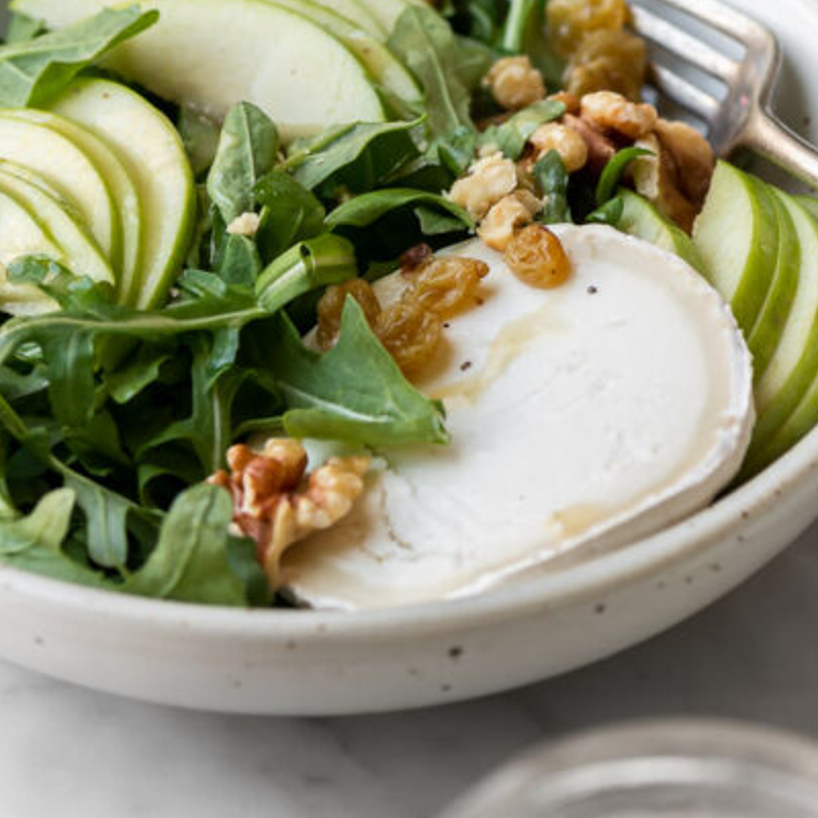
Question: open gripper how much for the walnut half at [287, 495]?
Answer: 20 mm.

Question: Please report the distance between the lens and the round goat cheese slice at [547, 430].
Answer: 486 mm.

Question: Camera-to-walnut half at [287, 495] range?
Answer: 484 mm.

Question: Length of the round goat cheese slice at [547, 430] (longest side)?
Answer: 74 mm.

